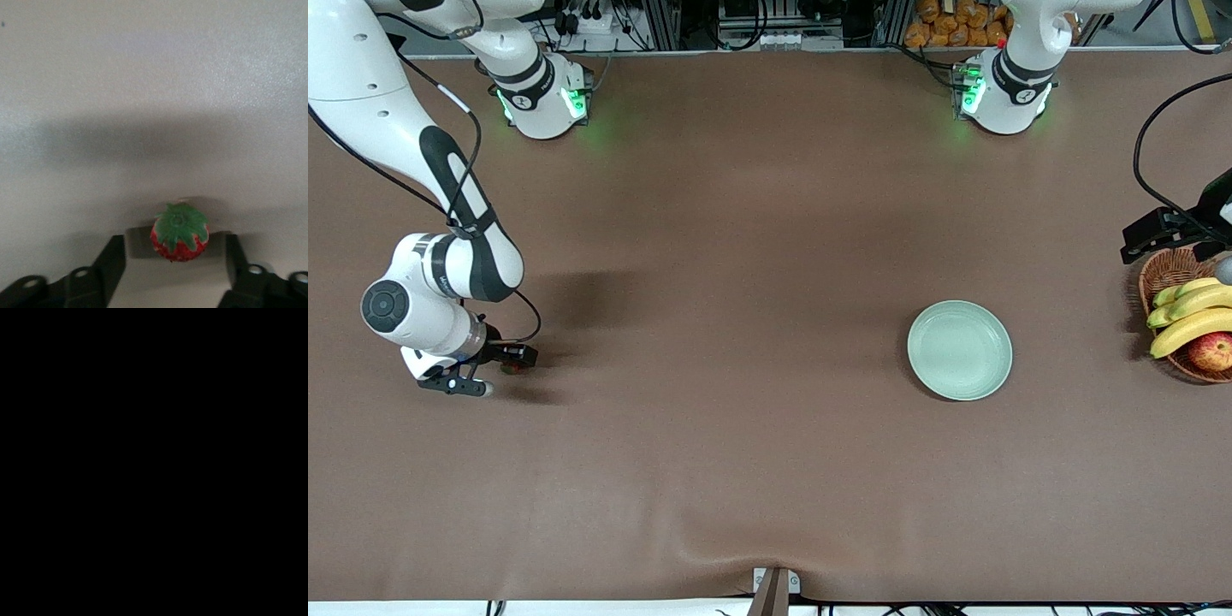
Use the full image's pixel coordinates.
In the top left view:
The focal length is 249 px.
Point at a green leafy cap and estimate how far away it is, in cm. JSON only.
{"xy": [180, 236], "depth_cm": 13.2}
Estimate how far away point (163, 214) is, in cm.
14.1
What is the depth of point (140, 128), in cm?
14.2
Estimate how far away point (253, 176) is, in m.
0.15
